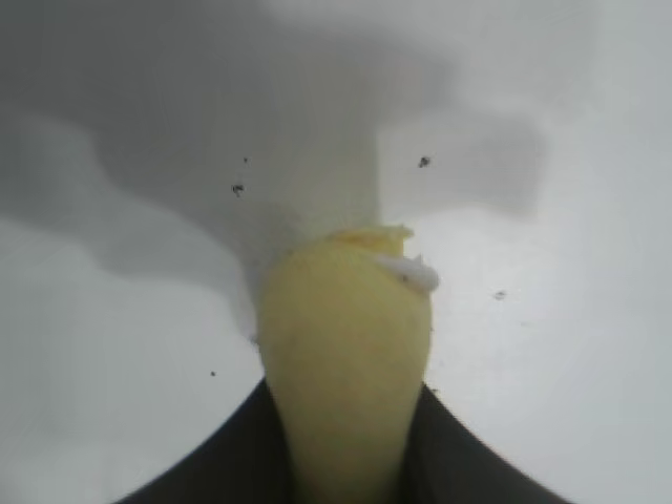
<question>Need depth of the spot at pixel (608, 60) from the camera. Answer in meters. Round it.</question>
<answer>Roughly 0.13m</answer>
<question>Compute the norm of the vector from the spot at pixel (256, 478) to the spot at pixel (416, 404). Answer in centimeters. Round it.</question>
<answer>Roughly 3cm</answer>
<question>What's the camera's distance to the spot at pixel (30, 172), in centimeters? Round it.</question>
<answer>Roughly 14cm</answer>
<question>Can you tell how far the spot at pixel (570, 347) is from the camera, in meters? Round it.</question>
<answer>Roughly 0.16m</answer>
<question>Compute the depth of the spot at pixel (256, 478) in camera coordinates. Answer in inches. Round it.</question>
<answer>Roughly 3in</answer>
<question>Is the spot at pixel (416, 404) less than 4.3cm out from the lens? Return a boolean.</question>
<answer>False</answer>
